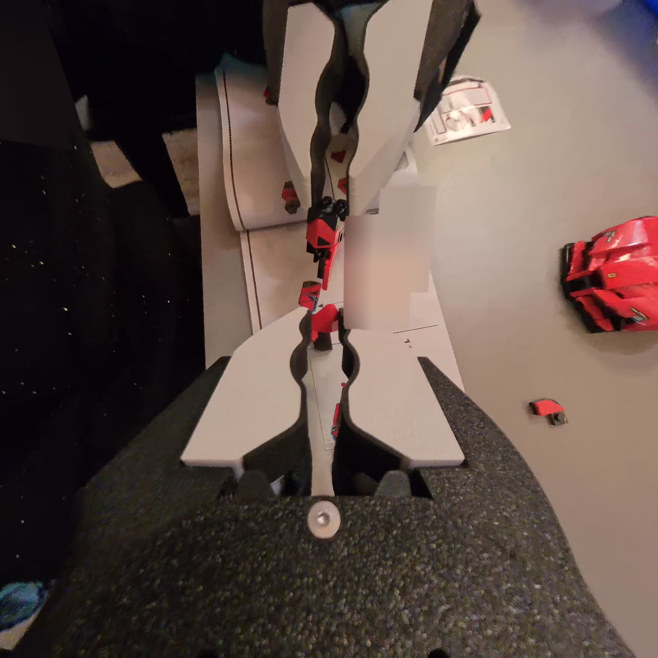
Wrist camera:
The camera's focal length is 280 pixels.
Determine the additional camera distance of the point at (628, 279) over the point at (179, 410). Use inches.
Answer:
3.5 in.
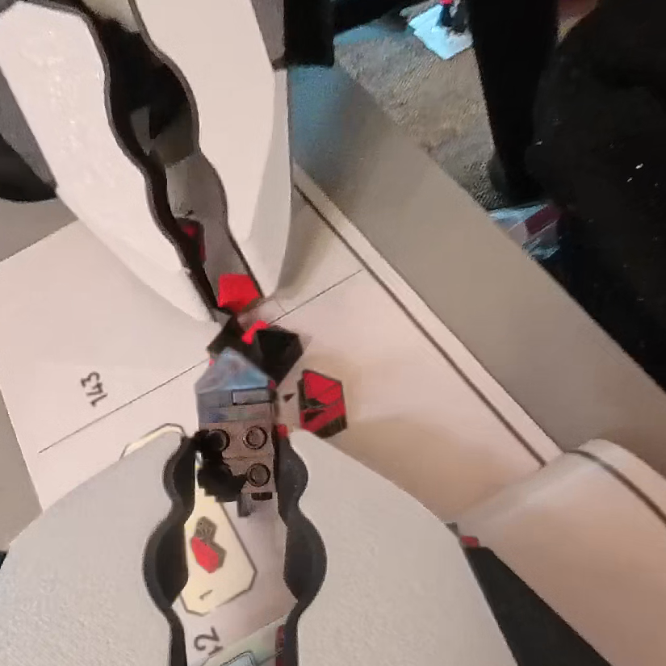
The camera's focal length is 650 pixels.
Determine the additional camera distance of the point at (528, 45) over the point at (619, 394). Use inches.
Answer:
11.5 in.
